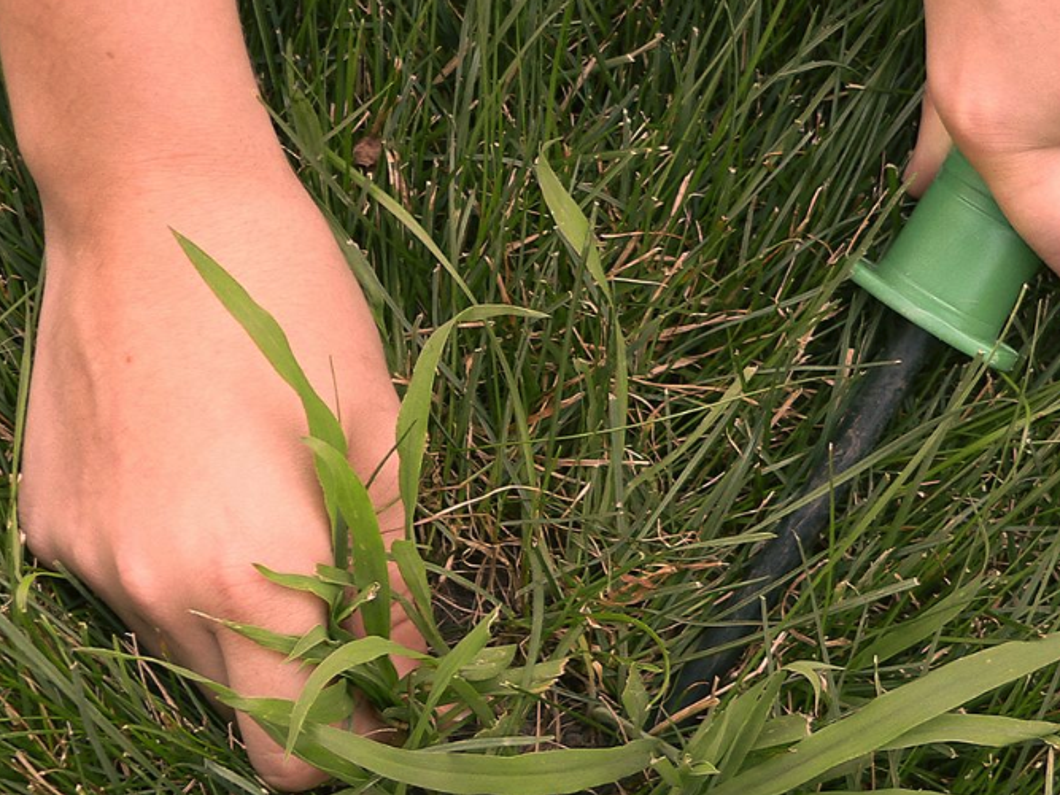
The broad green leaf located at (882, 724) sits 419 mm from the camera.
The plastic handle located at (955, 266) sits 459 mm from the camera.
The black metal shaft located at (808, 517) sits 466 mm from the camera.
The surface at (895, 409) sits 475 mm from the camera.
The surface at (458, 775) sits 410 mm from the camera.
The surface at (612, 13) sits 495 mm from the camera.
